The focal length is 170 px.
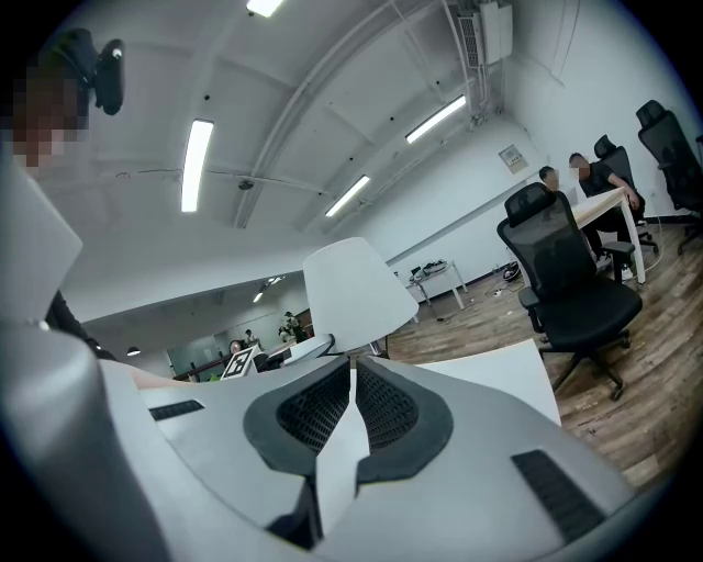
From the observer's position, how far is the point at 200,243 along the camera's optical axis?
2.479 meters

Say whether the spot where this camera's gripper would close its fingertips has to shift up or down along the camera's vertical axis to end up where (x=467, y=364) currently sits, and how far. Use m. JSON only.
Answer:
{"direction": "down", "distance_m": 0.158}

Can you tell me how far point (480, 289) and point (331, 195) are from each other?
3.592 meters

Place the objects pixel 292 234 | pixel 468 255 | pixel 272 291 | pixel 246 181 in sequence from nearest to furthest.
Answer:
pixel 246 181 → pixel 468 255 → pixel 292 234 → pixel 272 291

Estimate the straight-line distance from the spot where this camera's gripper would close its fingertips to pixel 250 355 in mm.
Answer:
220

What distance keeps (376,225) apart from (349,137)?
233.3 cm

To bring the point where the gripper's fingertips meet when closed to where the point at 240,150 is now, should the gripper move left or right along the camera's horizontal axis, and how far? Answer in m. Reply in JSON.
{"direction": "left", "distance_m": 1.655}

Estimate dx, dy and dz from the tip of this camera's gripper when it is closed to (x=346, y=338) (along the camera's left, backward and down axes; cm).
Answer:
(0.4, -13.5, 4.1)

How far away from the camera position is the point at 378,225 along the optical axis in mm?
4350

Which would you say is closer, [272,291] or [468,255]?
[468,255]

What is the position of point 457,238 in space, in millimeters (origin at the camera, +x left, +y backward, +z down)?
(-2345, -3364, -855)

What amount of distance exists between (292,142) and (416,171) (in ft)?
9.200

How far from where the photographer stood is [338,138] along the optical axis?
237.9 cm

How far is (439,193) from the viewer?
3304 mm

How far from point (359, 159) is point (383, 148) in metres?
0.517

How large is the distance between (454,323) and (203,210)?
4.685 meters

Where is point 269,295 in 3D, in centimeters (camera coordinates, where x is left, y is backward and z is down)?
(284.8, -528.8, 65.6)

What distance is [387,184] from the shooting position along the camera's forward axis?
3648 millimetres

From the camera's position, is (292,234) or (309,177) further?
(292,234)

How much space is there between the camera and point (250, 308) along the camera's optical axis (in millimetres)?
4981

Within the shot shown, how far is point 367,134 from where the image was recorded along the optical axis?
7.939ft

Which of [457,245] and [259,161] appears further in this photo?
[457,245]

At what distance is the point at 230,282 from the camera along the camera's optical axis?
2728mm

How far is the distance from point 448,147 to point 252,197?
13.819 feet

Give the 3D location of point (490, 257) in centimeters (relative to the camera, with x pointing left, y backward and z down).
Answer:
(-294.9, -299.2, -41.3)

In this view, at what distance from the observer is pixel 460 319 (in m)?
2.113

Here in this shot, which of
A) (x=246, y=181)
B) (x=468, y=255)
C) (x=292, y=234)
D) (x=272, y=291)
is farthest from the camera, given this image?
(x=272, y=291)
